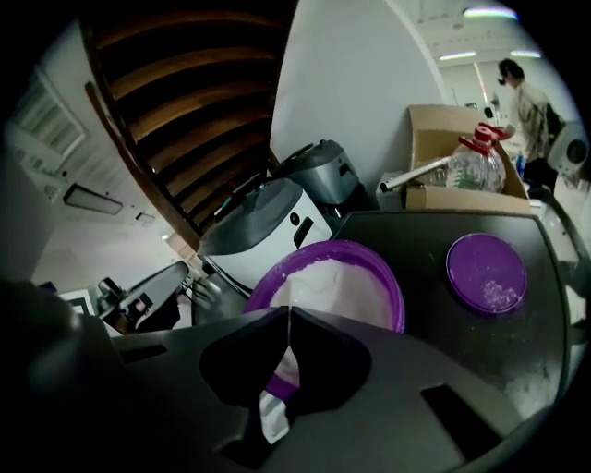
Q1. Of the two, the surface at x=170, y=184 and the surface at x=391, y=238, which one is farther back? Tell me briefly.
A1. Farther: the surface at x=170, y=184

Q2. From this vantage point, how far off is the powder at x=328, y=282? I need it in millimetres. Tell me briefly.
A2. 165 mm or so.

